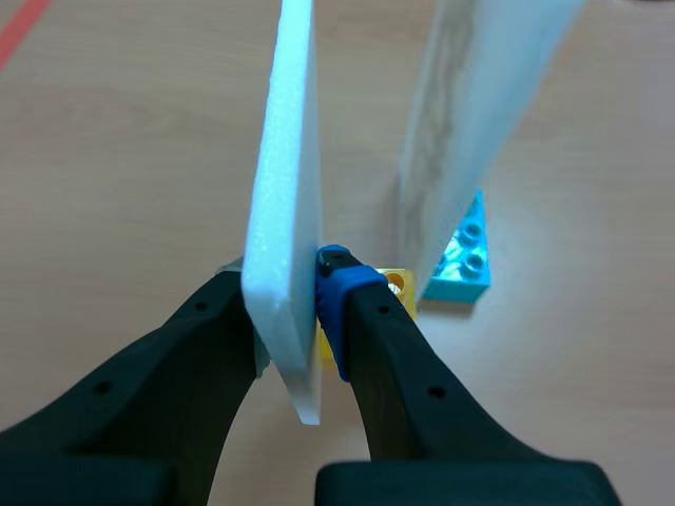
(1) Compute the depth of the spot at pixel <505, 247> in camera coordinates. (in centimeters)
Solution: ~21.6 cm
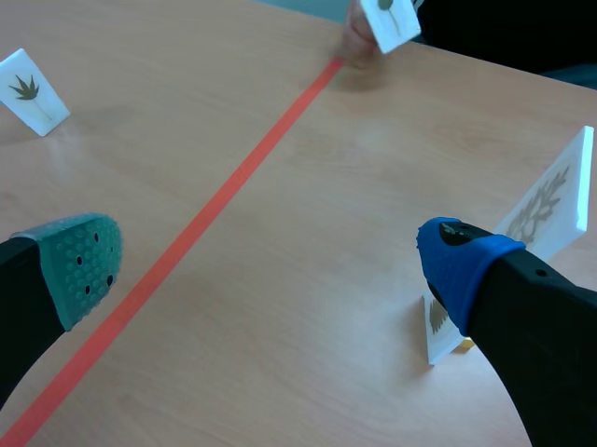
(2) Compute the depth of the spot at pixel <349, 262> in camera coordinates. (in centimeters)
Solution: ~36.7 cm
